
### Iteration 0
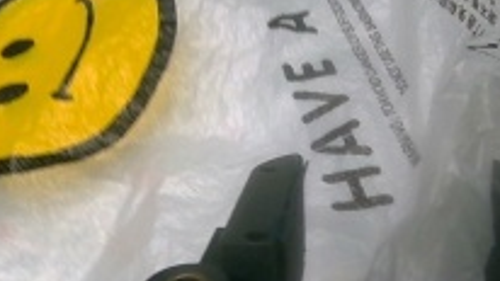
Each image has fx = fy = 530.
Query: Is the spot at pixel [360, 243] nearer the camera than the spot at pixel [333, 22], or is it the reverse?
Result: The spot at pixel [360, 243]
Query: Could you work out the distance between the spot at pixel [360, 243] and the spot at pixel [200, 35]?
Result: About 11.1cm
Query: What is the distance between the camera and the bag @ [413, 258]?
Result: About 9.1cm

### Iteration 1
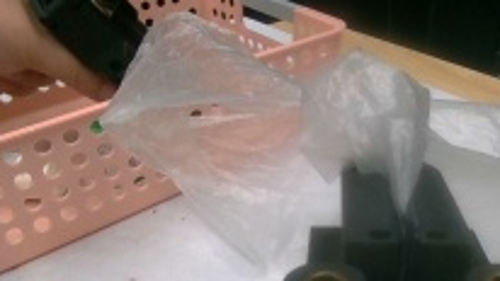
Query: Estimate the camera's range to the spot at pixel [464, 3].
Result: About 167.1cm
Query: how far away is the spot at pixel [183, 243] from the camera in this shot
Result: About 32.5cm
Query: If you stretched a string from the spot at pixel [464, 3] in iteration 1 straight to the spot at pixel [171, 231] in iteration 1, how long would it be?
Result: About 161.1cm

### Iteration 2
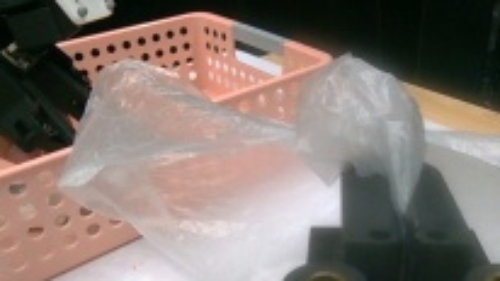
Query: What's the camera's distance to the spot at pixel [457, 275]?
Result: About 7.6cm
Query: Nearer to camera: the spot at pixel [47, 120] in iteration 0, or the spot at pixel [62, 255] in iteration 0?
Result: The spot at pixel [62, 255] in iteration 0
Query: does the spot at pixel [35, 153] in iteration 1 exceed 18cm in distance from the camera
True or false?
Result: True
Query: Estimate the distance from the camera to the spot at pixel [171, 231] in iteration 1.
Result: About 33.8cm
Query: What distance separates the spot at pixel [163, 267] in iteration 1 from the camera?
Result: About 30.9cm
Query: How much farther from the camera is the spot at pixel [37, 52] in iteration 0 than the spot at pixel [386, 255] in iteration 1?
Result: 12.5cm
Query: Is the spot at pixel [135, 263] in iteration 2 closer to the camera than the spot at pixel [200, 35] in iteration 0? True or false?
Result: False
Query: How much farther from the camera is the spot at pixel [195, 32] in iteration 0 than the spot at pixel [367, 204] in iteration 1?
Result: 10.6cm
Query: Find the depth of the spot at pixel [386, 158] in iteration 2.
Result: About 10.8cm
